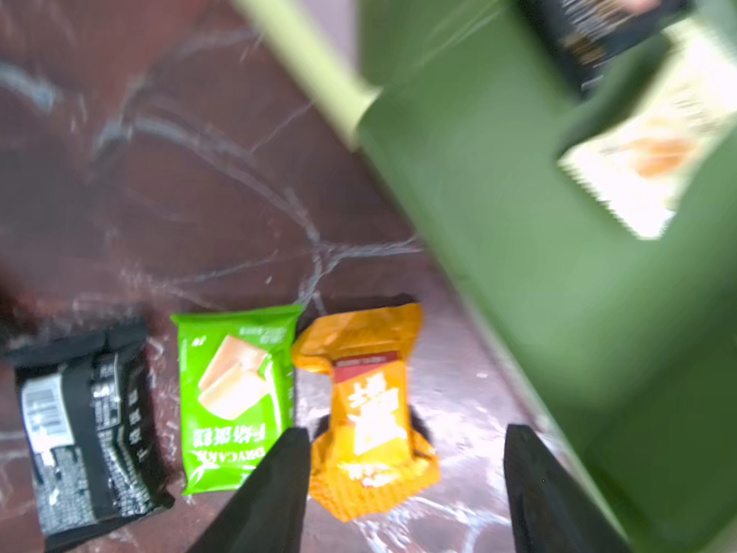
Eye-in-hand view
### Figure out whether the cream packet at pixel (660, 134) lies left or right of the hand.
Right

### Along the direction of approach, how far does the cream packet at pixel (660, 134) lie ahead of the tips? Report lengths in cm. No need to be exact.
11 cm

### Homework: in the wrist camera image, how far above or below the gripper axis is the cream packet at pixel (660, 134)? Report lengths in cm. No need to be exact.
Up by 5 cm

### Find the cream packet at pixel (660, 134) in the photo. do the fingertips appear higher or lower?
Lower

